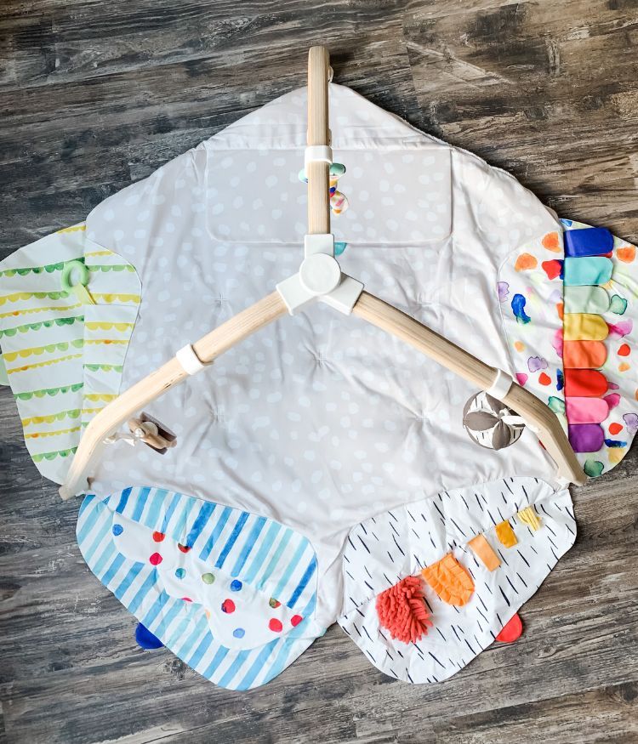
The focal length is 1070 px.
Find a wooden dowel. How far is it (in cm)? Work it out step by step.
Pixel: (475, 377)
Opposite edges: (362, 293), (585, 475)
Span in the image = sqrt((585 - 362)**2 + (475 - 293)**2) = 288 px
Real span ~ 48.2 cm
Distance from the camera = focal length * real span / span in the image = 1070 * 48.2 / 288 = 179.1 cm
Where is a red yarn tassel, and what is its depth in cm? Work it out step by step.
Pixel: (404, 610)
Opposite edges: (401, 580), (407, 642)
Span in the image = sqrt((407 - 401)**2 + (642 - 580)**2) = 62 px
Real span ~ 12.9 cm
Distance from the camera = focal length * real span / span in the image = 1070 * 12.9 / 62 = 222.6 cm
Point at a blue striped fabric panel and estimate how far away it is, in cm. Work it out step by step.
Pixel: (219, 550)
Opposite edges: (82, 508), (316, 637)
Span in the image = sqrt((316 - 82)**2 + (637 - 508)**2) = 267 px
Real span ~ 55.8 cm
Distance from the camera = focal length * real span / span in the image = 1070 * 55.8 / 267 = 223.6 cm
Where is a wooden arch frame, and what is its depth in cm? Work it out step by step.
Pixel: (361, 310)
Opposite edges: (89, 425), (544, 404)
Span in the image = sqrt((544 - 89)**2 + (425 - 404)**2) = 455 px
Real span ~ 78.4 cm
Distance from the camera = focal length * real span / span in the image = 1070 * 78.4 / 455 = 184.4 cm
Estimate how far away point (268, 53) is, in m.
2.459
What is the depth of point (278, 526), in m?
2.229
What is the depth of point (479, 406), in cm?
203.4
